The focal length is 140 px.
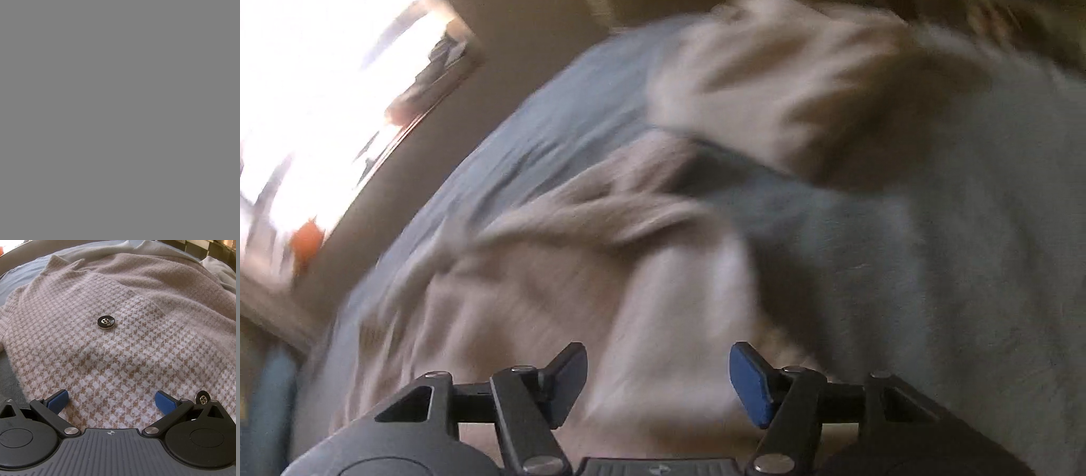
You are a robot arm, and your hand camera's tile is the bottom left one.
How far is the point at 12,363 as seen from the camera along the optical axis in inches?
6.46

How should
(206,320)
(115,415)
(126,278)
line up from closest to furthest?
(115,415) < (206,320) < (126,278)

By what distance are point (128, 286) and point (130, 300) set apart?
60 mm

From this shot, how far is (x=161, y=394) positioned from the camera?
0.14 metres

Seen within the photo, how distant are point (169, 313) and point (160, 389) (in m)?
0.15

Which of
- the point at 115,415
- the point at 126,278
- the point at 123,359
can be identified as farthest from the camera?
the point at 126,278

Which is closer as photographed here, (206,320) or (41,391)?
(41,391)

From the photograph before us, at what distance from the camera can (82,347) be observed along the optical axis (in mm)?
193

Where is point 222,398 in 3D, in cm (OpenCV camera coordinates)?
(15.7, 6.0, 15.1)

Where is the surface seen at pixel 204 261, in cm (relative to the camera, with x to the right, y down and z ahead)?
(35.8, -39.3, 36.4)

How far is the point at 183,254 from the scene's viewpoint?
277mm

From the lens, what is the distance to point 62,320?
0.724 feet

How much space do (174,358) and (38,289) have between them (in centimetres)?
36.0

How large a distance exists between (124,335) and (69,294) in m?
0.17

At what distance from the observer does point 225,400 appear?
150 millimetres

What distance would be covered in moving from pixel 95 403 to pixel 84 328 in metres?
0.12

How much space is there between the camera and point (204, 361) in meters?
0.18

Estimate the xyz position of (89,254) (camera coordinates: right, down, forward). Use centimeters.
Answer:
(-9.2, -35.7, 36.5)

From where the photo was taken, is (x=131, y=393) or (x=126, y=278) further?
(x=126, y=278)

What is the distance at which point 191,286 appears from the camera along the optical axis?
26.3 centimetres

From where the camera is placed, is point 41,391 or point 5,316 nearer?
point 41,391

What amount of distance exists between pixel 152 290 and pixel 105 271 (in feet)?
0.50

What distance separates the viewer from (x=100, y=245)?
568 mm
